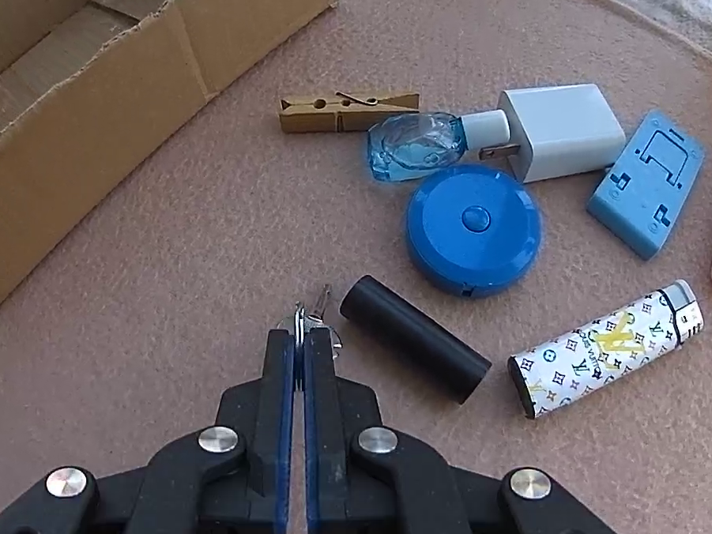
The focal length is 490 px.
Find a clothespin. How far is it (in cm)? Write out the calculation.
Position in the image: (348, 110)
Edge pixels: (277, 113), (417, 110)
Size in pixels = sqrt((417 - 277)^2 + (113 - 110)^2) = 140 px
True size: about 5.8 cm
Depth = focal length * true size / size in pixels = 490 * 5.8 / 140 = 20.3 cm
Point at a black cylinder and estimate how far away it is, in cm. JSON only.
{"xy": [415, 349], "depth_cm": 14.4}
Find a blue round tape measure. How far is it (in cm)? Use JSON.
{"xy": [472, 231], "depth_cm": 16.0}
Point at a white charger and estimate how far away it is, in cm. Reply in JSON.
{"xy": [560, 131], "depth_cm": 16.6}
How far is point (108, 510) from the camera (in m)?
0.063
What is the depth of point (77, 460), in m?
0.148
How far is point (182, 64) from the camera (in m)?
0.190
